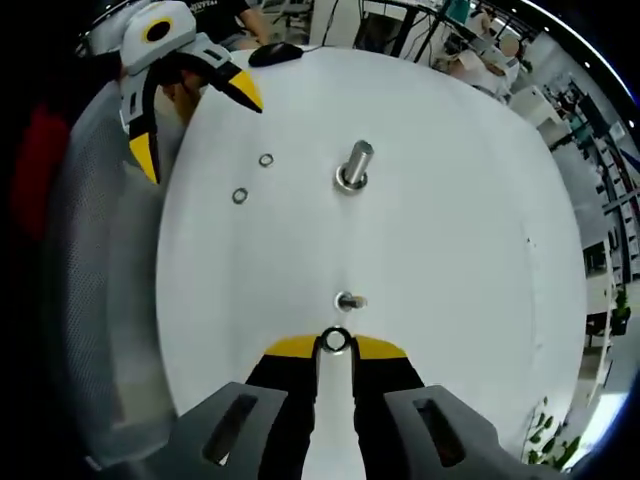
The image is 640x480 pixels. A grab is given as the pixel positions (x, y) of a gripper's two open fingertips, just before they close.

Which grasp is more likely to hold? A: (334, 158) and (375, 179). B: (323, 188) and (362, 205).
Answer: A

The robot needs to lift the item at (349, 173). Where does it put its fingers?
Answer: [[337, 159], [373, 175]]

